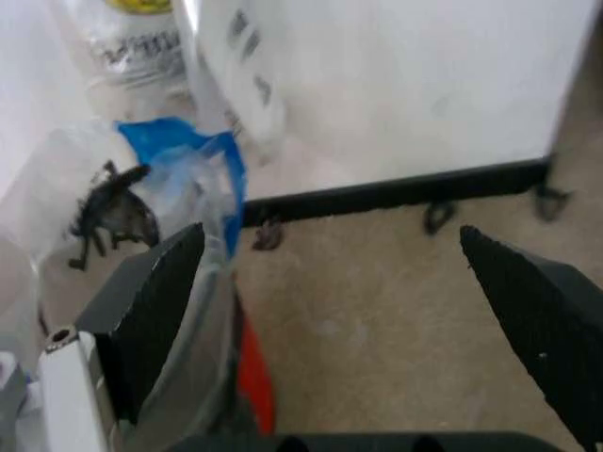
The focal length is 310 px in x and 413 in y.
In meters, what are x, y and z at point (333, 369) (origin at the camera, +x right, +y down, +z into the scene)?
(0.050, 0.156, 0.457)

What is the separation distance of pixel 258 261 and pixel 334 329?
0.18 metres

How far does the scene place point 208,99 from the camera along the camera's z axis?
36.6 centimetres

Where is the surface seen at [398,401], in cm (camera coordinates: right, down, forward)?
(13.3, 17.4, 41.2)

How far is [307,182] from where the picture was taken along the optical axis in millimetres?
568

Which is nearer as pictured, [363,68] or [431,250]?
[363,68]

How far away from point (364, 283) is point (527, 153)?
0.31 metres

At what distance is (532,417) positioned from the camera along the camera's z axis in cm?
36.6

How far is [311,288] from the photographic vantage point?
536mm

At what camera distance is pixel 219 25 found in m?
0.35

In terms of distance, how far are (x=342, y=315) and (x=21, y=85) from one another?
602mm

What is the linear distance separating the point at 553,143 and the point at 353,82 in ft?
1.10

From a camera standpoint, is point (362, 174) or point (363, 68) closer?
point (363, 68)

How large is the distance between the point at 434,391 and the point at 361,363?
0.10 m

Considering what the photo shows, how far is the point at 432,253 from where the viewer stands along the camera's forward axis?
515 mm

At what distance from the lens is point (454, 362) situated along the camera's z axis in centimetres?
42.1

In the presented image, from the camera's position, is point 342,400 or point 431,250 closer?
point 342,400

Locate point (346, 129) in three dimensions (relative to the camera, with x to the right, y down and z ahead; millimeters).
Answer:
(77, -122, 500)

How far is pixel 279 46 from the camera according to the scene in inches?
17.12

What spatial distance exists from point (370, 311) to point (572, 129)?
47.8cm

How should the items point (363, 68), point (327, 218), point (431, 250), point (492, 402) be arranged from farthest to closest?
1. point (327, 218)
2. point (431, 250)
3. point (363, 68)
4. point (492, 402)

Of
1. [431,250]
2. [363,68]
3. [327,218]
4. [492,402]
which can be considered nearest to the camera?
[492,402]

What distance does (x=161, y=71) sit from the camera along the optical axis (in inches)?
16.00
